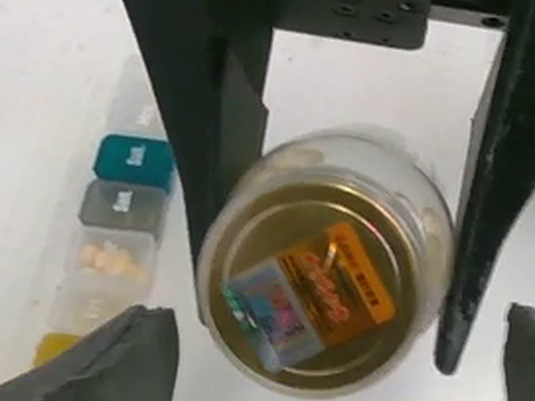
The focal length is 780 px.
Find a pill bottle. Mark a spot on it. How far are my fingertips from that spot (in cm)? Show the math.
Where the fingertips would meet: at (337, 324), depth: about 14.9 cm
Pill bottle: at (328, 247), depth: about 13.2 cm
Forward = object depth - fingertip depth = 13.2 - 14.9 = -1.7 cm
Right of the fingertips: about -0.1 cm
Down from the fingertips: about -1.5 cm
Distance = sqrt(forward^2 + right^2 + down^2) = sqrt((-1.7)^2 + (-0.1)^2 + (-1.5)^2) = 2.3 cm
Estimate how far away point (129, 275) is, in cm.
37.2
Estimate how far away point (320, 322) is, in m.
0.134
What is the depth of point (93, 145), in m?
0.429
